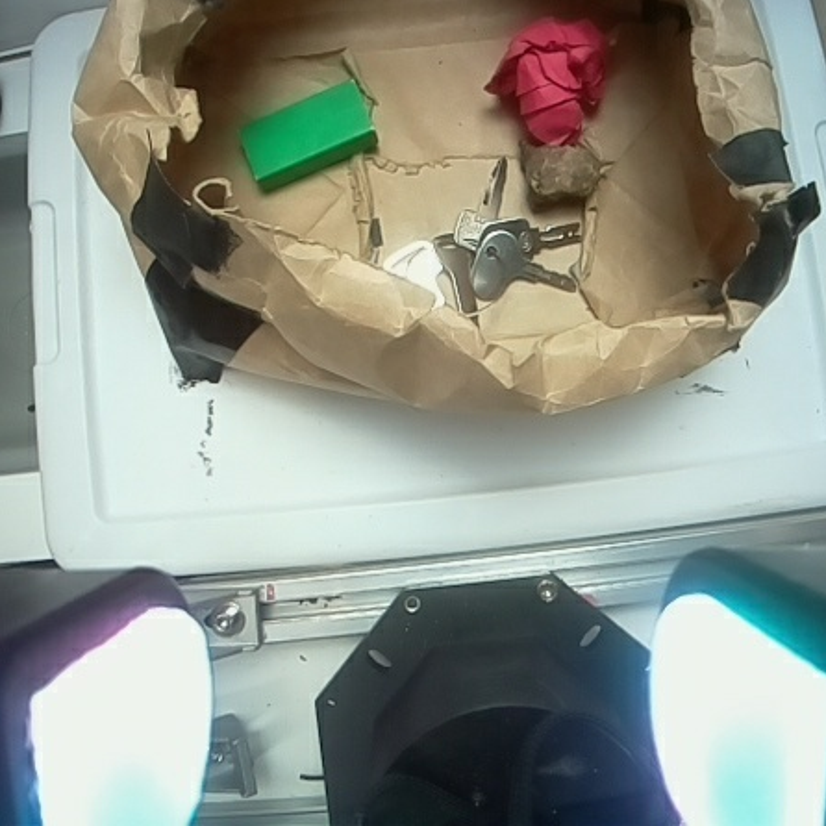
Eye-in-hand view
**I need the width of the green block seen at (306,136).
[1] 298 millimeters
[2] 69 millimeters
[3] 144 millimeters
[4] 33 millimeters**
[4] 33 millimeters

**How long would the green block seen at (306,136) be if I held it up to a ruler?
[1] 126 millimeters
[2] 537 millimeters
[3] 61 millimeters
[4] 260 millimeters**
[3] 61 millimeters

